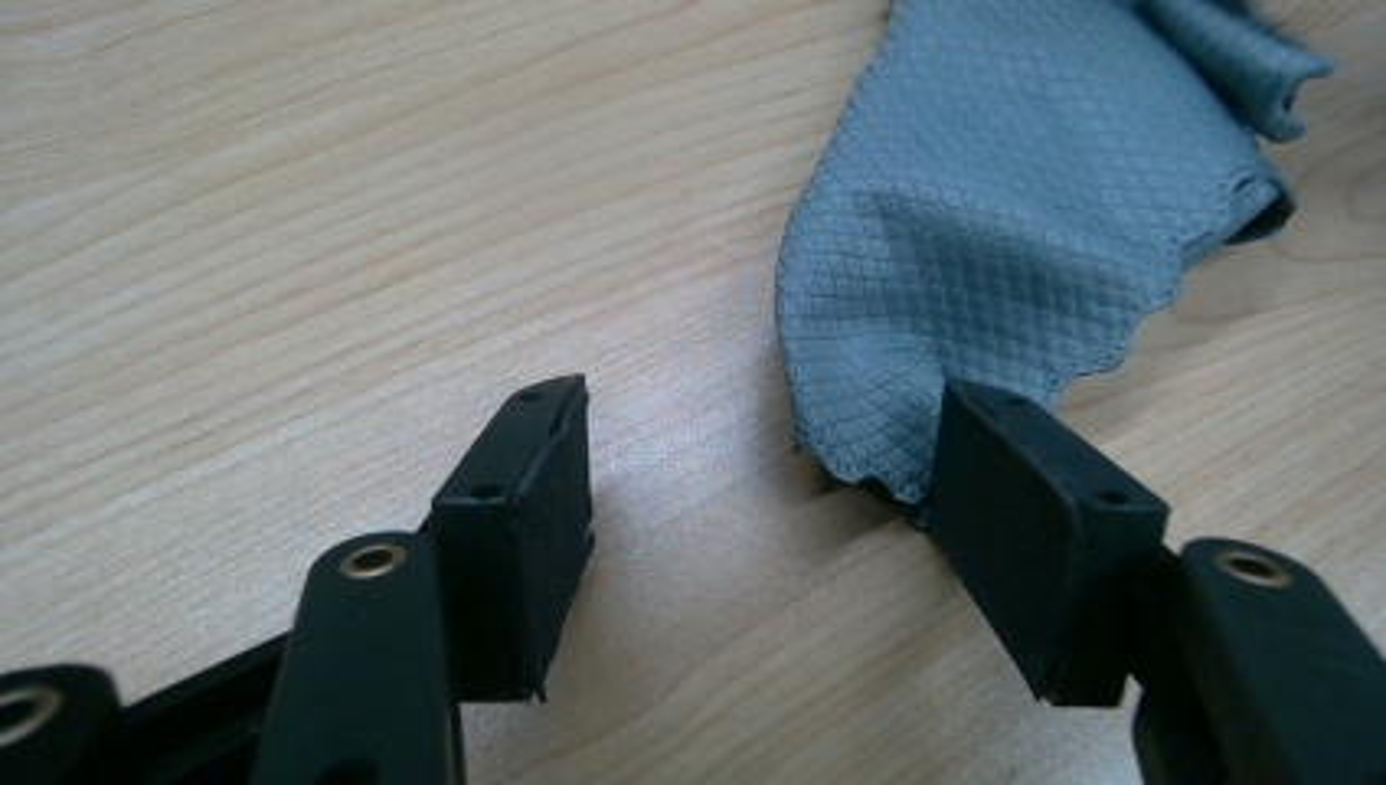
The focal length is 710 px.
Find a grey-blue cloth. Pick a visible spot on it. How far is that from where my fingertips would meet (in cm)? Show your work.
Where the fingertips would meet: pixel (753, 440), depth ≈ 11.4 cm
Grey-blue cloth: pixel (1041, 171), depth ≈ 10.2 cm
Ahead = object depth − fingertip depth = 10.2 − 11.4 = -1.2 cm
Right of the fingertips ≈ 4.1 cm
Down from the fingertips ≈ -4.0 cm
Straight-line distance = √(ahead² + right² + down²) = √((-1.2)² + 4.1² + (-4.0)²) = 5.9 cm
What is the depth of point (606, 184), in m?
0.145
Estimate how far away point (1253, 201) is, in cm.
11.2
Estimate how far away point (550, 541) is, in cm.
7.5
